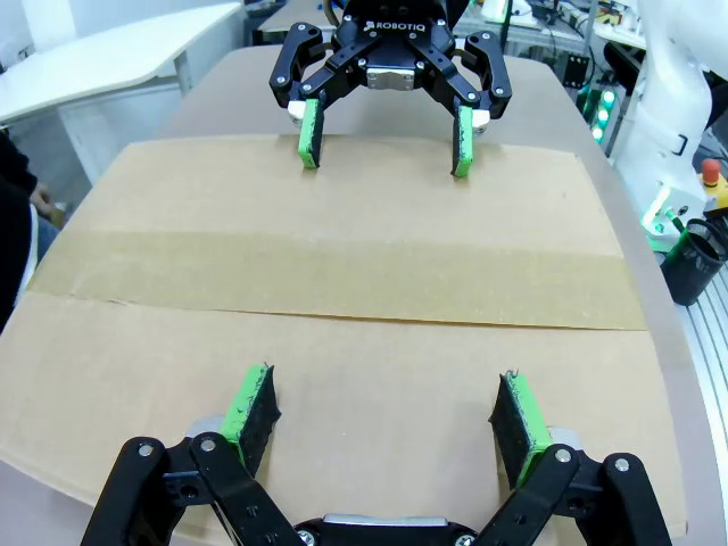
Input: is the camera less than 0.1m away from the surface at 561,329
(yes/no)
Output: No.
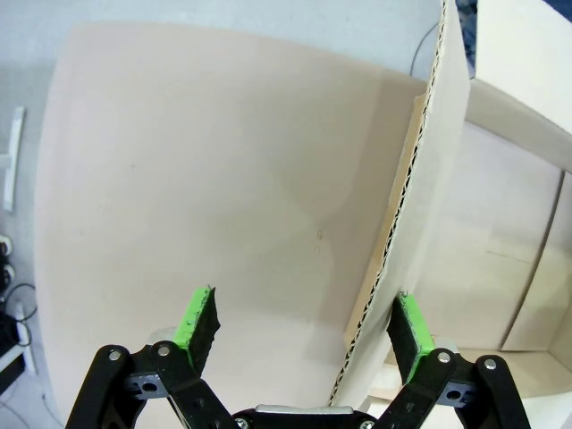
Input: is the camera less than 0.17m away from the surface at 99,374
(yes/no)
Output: Yes.
